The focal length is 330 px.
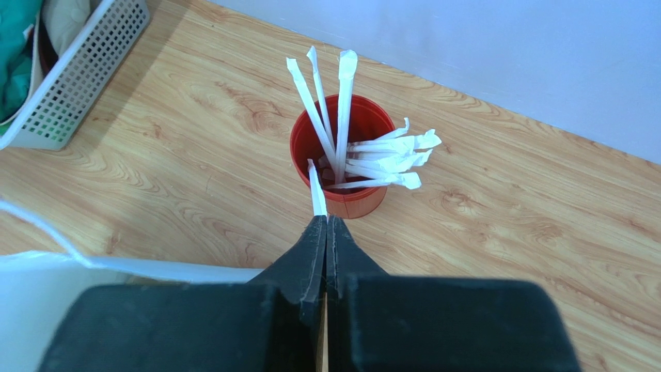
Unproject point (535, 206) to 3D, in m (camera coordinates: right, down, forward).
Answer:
(0.276, 0.029, 0.435)

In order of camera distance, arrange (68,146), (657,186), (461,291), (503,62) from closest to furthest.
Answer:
(461,291), (503,62), (657,186), (68,146)

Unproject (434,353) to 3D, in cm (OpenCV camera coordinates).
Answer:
(1.0, 1.5, 3.0)

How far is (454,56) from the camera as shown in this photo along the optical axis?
1.379 ft

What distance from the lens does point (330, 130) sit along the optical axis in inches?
13.89

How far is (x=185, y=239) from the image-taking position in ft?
1.56

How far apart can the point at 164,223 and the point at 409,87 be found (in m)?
0.41

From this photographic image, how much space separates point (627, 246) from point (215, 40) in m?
0.66

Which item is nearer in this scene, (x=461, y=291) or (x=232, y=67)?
(x=461, y=291)

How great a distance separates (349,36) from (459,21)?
166mm

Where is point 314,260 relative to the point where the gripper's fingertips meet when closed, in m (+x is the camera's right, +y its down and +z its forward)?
(-0.003, 0.004, -0.056)

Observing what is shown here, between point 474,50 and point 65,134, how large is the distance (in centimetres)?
60.2

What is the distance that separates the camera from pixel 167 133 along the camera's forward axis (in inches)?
20.43

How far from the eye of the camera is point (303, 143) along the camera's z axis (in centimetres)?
35.4

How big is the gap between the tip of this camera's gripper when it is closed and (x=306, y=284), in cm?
7.5

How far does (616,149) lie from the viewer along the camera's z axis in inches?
17.34

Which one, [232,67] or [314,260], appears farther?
[232,67]

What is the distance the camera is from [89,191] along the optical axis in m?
0.51

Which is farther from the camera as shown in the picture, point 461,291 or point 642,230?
point 642,230

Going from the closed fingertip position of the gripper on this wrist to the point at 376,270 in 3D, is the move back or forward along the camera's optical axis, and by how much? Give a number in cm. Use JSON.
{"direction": "back", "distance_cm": 6.4}

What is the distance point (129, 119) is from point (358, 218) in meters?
0.40

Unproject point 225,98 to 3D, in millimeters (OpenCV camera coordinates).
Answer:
(-158, -136, 522)

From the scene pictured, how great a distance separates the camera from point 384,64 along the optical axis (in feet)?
1.66

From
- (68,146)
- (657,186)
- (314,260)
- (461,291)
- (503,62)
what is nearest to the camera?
(461,291)

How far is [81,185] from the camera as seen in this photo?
514 millimetres

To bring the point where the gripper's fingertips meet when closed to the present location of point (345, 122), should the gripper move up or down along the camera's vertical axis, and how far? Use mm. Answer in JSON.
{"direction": "up", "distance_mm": 79}

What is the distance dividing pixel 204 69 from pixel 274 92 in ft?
0.42
